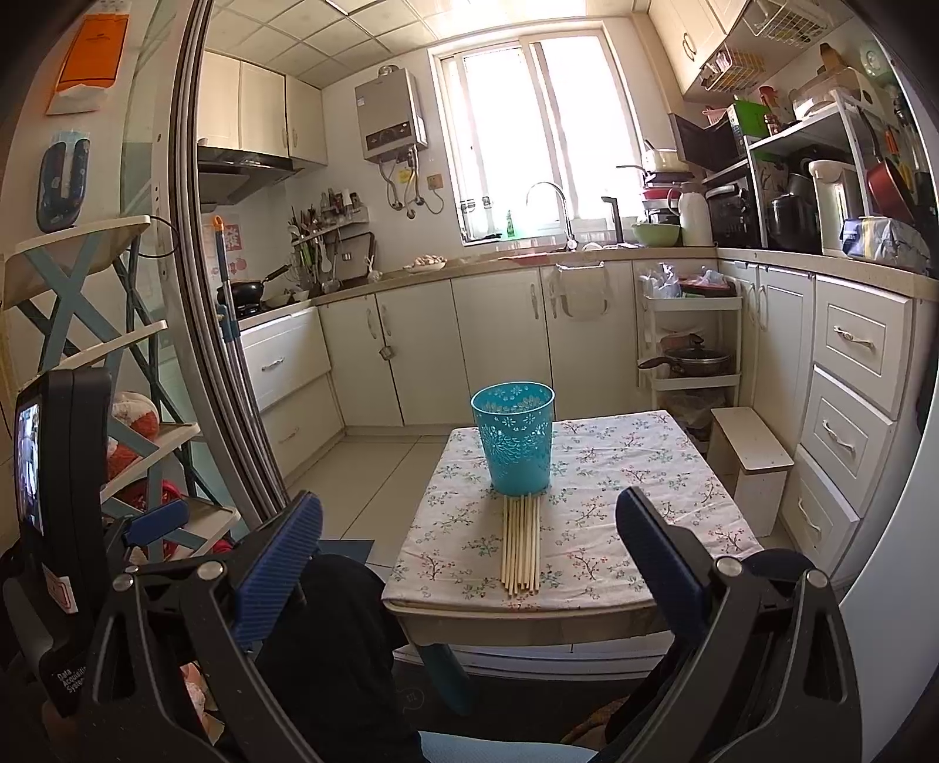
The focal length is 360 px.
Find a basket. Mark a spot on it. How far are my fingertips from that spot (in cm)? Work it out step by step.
Where the fingertips would meet: pixel (472, 495), depth: about 12.9 cm
Basket: pixel (513, 417), depth: about 51.0 cm
Forward = object depth - fingertip depth = 51.0 - 12.9 = 38.1 cm
Right of the fingertips: about 6.1 cm
Down from the fingertips: about -0.7 cm
Total distance = sqrt(forward^2 + right^2 + down^2) = sqrt(38.1^2 + 6.1^2 + (-0.7)^2) = 38.6 cm
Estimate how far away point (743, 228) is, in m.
1.002
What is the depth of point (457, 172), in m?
1.743
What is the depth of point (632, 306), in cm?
127.4
